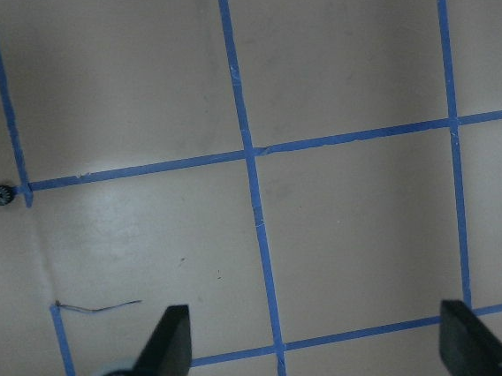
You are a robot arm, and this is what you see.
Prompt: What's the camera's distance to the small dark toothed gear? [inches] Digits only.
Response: 17.5

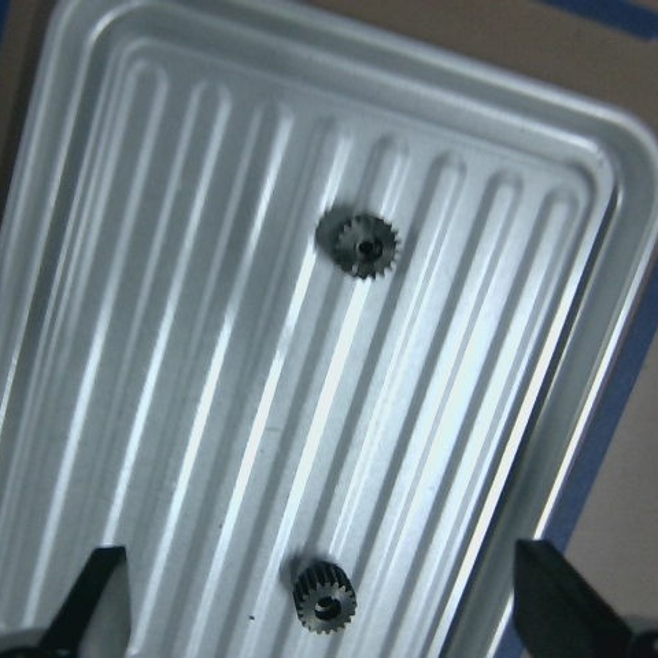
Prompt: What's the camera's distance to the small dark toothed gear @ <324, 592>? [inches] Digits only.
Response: 8.8

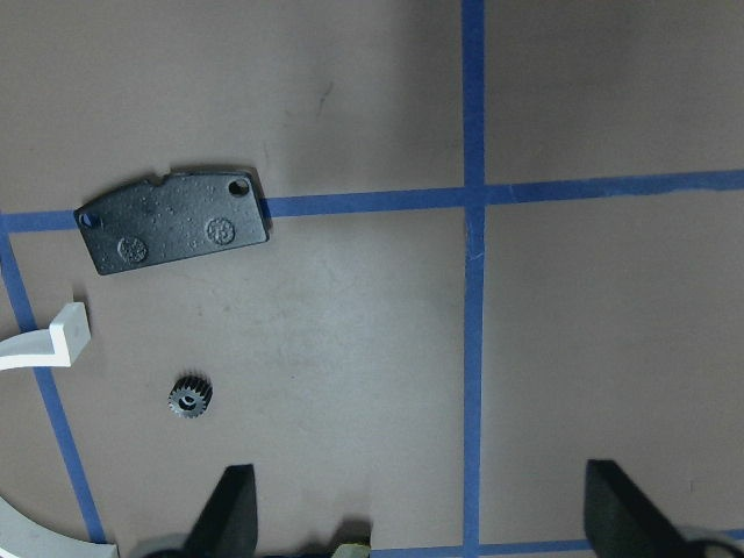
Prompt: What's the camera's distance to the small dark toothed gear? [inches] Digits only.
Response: 12.0

